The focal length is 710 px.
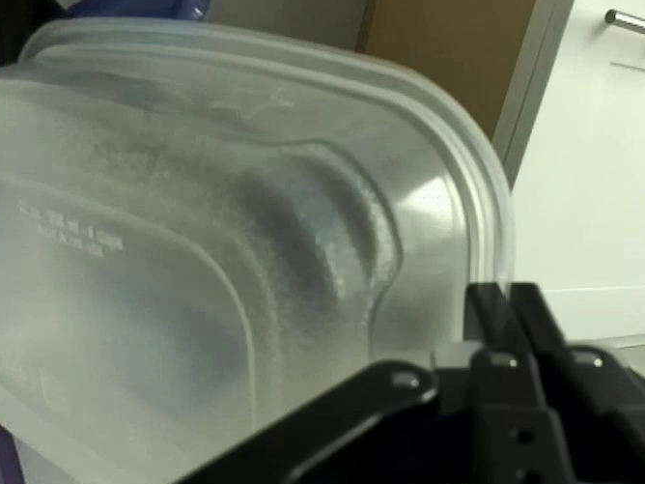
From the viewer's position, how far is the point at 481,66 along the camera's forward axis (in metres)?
0.646

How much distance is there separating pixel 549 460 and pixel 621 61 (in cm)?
59.9

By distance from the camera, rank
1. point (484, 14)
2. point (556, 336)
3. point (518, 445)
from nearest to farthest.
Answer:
point (518, 445) → point (556, 336) → point (484, 14)

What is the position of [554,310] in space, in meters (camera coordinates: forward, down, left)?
(0.716, 0.071, -0.241)

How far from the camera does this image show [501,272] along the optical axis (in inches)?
6.99

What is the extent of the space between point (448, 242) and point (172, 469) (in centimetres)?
9.8

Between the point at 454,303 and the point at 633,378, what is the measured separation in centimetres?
6.5

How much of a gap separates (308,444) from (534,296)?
0.074 metres

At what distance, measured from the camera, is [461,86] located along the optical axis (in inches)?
26.36

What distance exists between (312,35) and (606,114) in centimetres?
33.8

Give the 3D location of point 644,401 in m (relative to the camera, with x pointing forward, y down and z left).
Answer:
(0.106, 0.025, -0.050)

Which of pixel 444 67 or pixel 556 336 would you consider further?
pixel 444 67

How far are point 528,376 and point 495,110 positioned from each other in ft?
1.774

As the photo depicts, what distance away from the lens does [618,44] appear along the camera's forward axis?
1.968 ft

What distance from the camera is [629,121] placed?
645mm

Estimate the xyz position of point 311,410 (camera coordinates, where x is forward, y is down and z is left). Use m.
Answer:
(0.111, 0.026, 0.002)

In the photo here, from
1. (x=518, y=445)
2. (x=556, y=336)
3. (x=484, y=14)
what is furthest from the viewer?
(x=484, y=14)

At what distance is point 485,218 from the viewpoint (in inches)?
6.99

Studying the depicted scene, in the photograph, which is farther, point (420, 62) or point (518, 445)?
point (420, 62)

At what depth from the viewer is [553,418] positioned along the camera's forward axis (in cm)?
9.8

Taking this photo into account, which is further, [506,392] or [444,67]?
[444,67]

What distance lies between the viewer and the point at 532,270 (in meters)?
0.672

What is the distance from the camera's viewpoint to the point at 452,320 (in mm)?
181
